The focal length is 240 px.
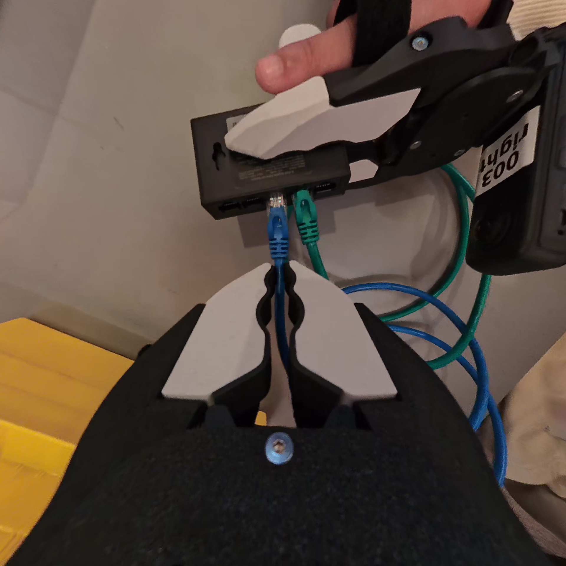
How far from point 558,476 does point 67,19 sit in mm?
691

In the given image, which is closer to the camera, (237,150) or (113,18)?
(237,150)

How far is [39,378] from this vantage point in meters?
0.181

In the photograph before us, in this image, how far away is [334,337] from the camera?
8.0 centimetres

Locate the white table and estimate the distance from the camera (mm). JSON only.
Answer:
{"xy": [92, 122], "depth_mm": 195}

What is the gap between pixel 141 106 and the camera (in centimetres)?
19.2

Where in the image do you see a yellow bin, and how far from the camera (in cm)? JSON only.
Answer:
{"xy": [46, 398], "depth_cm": 16.9}

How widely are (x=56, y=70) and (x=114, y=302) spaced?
0.192 m

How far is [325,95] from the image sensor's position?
0.333 feet

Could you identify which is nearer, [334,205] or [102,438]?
[102,438]

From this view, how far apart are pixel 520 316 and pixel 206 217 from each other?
32.4 centimetres

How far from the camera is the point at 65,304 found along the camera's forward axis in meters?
0.232

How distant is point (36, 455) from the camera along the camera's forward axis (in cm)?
27.2

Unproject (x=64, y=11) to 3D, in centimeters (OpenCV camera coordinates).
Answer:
(-16.3, -20.2, 17.6)

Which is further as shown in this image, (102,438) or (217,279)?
(217,279)

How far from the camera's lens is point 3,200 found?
208 millimetres

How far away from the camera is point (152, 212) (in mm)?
213

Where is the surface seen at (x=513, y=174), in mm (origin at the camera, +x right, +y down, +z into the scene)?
(116, -55, 120)

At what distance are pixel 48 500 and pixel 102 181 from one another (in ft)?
1.136

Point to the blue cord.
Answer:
[279, 294]

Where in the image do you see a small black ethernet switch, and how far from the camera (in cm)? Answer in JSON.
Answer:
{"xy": [266, 171], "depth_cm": 12.8}
